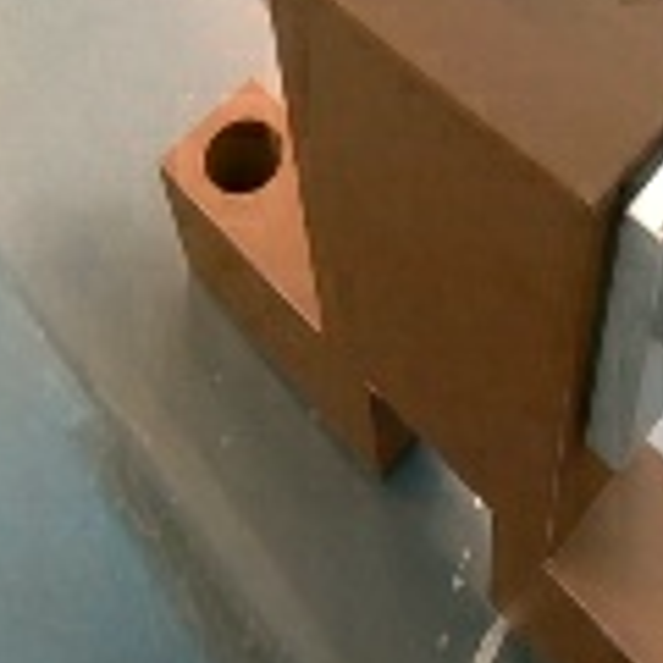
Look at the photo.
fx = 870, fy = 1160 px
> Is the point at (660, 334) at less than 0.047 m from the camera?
No
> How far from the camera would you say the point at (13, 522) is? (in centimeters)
17.0 cm
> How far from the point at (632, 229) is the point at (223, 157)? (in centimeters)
14.0 cm
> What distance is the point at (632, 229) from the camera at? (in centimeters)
10.2 cm
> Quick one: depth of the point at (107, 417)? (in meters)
0.220 m
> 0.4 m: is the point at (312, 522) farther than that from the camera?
No
